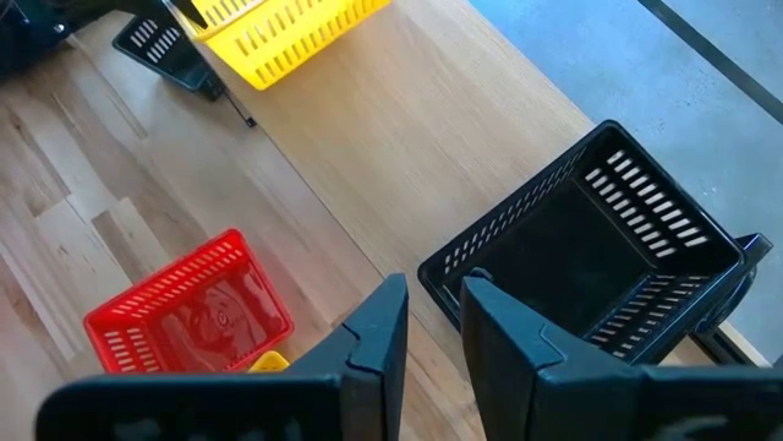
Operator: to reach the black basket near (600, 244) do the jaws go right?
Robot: Yep
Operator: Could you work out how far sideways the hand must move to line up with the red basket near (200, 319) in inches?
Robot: Left: 8.3 inches
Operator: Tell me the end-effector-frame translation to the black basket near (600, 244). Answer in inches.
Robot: Right: 5.2 inches; down: 2.2 inches; forward: 6.3 inches
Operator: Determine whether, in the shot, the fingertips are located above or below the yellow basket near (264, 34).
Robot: Below
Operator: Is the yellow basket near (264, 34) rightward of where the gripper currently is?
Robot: Nope
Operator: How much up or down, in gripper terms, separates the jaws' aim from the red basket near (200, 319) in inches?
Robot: Down: 6.9 inches
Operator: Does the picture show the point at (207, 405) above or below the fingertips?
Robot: Below
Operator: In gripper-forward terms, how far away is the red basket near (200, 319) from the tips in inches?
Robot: 9.5 inches
